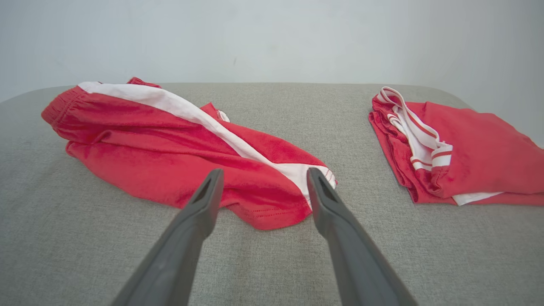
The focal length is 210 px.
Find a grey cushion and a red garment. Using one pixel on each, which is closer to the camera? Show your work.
Grey cushion: at (463, 252), depth ~ 17.2 cm
Red garment: at (150, 141), depth ~ 22.0 cm
Comparison: 17.2 < 22.0
Closer to the camera: grey cushion
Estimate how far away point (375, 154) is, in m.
0.250
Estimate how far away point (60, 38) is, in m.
0.558
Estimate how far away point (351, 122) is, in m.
0.298
